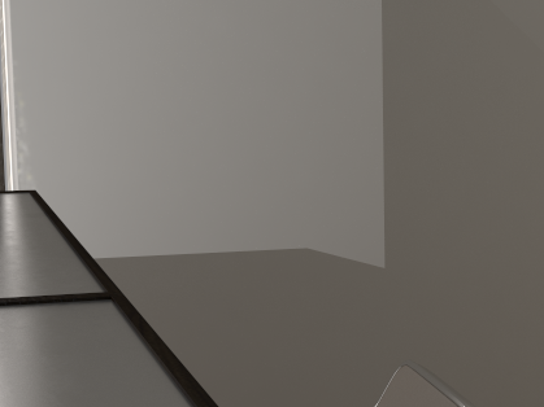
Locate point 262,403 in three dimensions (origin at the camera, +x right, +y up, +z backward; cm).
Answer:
(-3, -62, -355)

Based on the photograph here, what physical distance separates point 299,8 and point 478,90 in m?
0.64

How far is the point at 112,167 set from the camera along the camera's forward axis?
3358mm

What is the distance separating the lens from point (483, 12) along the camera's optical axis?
3619 millimetres

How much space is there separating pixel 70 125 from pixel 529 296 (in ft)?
5.17

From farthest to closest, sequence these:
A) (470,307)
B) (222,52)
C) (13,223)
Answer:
(470,307) → (222,52) → (13,223)

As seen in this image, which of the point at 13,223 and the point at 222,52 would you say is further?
the point at 222,52

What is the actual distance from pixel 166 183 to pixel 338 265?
596 mm

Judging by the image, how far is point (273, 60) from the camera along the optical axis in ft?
11.3

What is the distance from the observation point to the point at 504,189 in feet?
12.1

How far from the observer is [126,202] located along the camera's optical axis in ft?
11.1

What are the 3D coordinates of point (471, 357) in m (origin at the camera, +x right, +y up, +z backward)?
(0.65, -0.50, -3.72)

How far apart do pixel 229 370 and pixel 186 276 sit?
0.32 meters

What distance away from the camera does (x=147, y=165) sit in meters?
3.38

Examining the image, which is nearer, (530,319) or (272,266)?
(272,266)

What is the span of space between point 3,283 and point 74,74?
188cm

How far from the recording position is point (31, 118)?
10.8 ft

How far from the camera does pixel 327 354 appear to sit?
3589 millimetres

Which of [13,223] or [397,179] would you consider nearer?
[13,223]

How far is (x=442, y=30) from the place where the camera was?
359cm

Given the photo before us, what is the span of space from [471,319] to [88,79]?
1.43 meters

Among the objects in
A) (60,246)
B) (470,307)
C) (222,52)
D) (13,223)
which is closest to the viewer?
(60,246)

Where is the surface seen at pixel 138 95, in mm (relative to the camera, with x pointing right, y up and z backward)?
(-384, 310, -3359)
